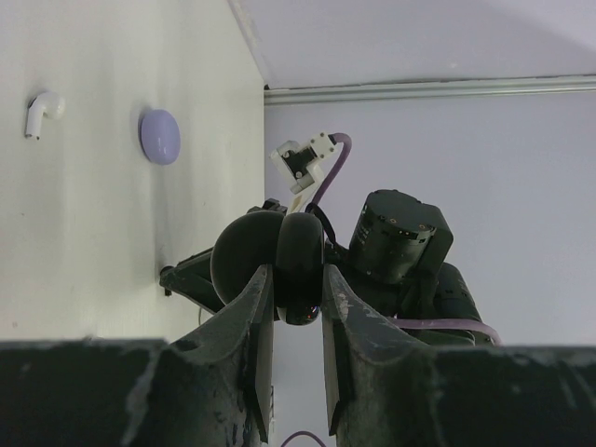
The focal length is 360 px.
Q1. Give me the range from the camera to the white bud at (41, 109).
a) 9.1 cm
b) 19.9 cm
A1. b) 19.9 cm

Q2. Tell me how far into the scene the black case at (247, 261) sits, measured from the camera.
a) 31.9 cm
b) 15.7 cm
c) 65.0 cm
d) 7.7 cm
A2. b) 15.7 cm

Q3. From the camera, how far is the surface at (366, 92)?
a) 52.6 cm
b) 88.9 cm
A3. b) 88.9 cm

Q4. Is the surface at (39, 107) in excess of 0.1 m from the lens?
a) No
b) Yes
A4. b) Yes

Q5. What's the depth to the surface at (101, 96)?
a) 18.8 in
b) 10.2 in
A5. b) 10.2 in

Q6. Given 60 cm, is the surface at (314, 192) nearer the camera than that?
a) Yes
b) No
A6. a) Yes

